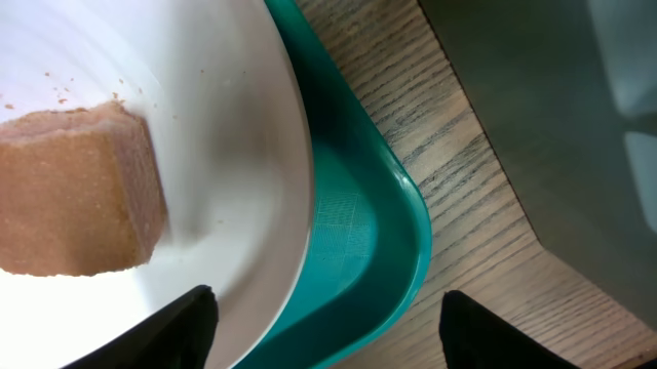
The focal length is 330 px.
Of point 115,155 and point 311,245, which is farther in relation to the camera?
point 311,245

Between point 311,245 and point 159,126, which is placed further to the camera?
point 311,245

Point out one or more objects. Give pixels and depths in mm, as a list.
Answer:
- teal tray [375, 246]: 124 mm
- pale plate [241, 144]: 97 mm
- orange food cube [71, 190]: 76 mm

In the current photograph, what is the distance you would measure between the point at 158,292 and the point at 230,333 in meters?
0.031

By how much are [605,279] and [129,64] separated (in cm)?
15.5

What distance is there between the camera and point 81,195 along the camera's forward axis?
77mm

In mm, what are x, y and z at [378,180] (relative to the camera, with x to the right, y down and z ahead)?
(15, -1, 102)

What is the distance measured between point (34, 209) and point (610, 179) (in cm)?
13.1

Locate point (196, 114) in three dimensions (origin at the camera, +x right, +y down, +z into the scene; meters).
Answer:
(-0.037, -0.020, 0.093)

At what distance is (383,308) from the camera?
0.122m

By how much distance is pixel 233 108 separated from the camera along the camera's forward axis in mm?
92

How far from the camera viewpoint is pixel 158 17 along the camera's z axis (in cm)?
8.3

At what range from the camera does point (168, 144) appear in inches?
3.81

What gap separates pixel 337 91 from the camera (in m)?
0.083

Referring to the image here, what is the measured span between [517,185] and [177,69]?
0.115m

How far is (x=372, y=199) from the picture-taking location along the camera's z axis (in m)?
0.113

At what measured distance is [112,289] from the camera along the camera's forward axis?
11.9 cm

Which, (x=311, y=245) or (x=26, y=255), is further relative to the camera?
(x=311, y=245)
